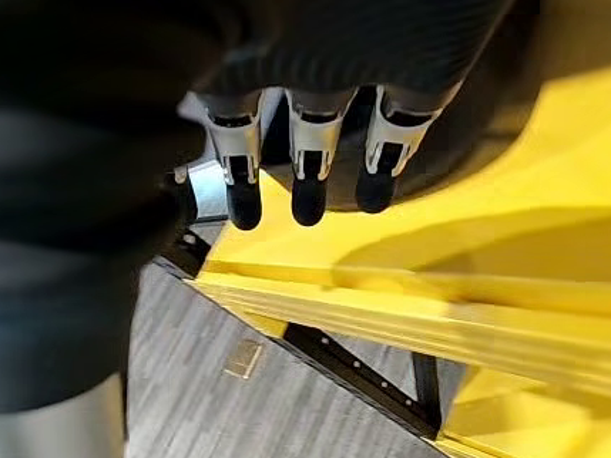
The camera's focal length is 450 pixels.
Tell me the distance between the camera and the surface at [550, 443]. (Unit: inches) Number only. 19.1
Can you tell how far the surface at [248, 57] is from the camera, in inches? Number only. 3.0
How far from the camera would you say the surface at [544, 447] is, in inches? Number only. 19.0
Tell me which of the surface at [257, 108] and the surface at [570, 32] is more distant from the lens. surface at [570, 32]
